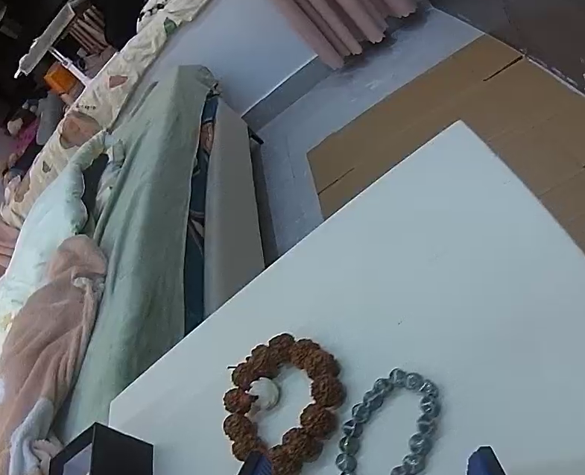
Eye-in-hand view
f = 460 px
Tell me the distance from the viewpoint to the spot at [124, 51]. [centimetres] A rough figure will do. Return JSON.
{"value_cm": 163}
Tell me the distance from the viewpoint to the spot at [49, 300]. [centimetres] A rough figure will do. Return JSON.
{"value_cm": 69}
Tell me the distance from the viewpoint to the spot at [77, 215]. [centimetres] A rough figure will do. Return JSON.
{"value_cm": 92}
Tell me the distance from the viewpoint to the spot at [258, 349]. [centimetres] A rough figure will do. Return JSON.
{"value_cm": 30}
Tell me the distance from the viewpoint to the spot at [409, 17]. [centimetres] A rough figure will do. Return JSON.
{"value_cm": 166}
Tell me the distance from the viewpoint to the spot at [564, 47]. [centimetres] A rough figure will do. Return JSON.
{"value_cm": 79}
